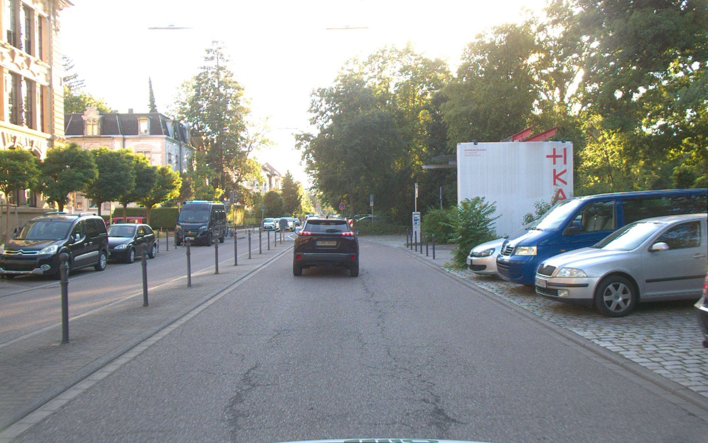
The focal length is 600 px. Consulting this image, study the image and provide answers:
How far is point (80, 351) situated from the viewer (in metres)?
6.77

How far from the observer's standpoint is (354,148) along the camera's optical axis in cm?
4791

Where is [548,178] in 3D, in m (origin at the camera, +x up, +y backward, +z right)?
(1.30, -20.84, 6.59)

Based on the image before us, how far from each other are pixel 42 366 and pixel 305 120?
4641 centimetres

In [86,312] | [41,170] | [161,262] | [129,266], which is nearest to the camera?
[86,312]

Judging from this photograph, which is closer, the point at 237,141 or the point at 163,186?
the point at 163,186

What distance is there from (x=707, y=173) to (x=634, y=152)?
27360 mm

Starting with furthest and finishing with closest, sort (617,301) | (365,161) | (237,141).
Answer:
(237,141), (365,161), (617,301)

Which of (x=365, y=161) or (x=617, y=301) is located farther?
(x=365, y=161)

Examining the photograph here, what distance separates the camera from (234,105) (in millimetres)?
79498

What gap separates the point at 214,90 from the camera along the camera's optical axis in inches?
3148

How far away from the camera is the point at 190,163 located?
7858cm

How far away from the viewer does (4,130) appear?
117 feet

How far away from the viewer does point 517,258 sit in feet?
39.1

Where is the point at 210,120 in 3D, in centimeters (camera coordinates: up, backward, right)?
(1206, -7740, -1939)

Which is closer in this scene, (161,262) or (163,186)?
(161,262)

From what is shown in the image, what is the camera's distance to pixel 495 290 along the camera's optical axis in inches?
494

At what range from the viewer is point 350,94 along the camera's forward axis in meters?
50.6

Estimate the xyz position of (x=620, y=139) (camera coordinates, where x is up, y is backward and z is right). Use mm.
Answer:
(3678, -29484, 12923)

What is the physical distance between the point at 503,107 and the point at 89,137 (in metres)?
52.0

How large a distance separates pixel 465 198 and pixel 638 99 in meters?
10.9

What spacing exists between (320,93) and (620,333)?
4565 cm

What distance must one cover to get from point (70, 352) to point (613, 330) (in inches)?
269
